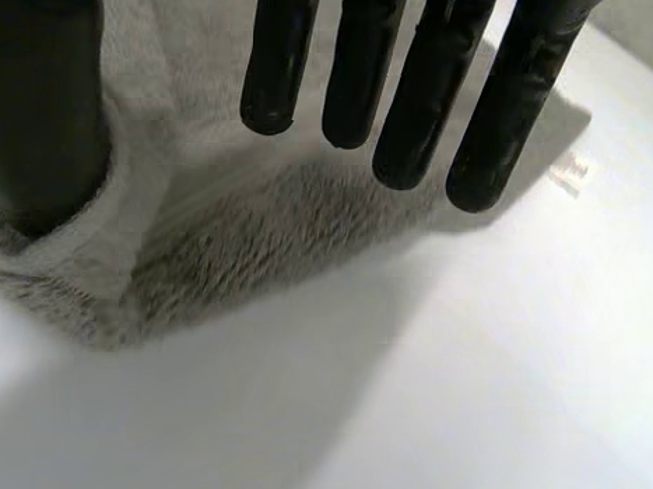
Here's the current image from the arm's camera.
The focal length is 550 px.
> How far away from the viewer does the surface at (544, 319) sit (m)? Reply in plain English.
Relative to the camera, the surface at (544, 319) sits at a depth of 0.315 m.
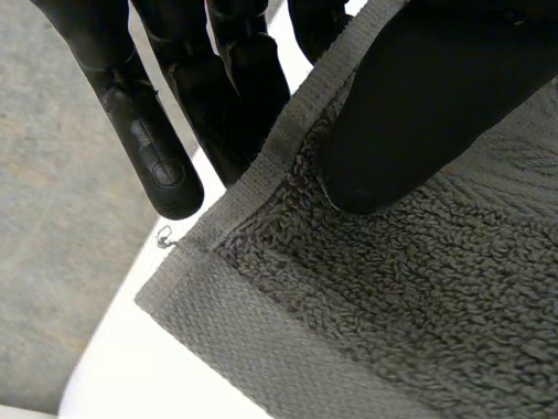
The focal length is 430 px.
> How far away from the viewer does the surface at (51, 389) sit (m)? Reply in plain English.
Relative to the camera, the surface at (51, 389) sits at a depth of 0.552 m.
